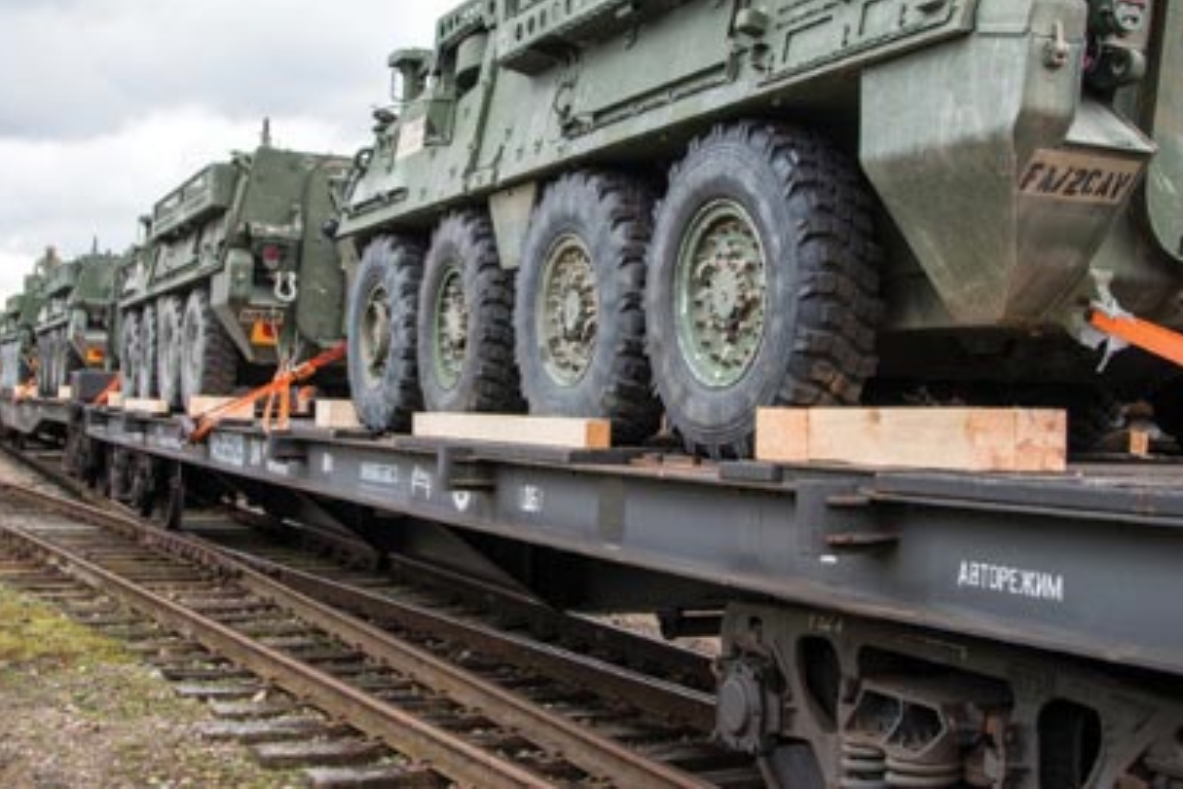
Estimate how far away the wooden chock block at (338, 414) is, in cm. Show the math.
Edge pixels: (314, 420), (359, 421)
Physical size ≈ 30.8 cm
Size in the image = √((359 − 314)² + (421 − 420)²) = 45 px
Focal length ≈ 1490 px
Depth = focal length × physical size ÷ size in the image = 1490 × 30.8 ÷ 45 = 1019.8 cm
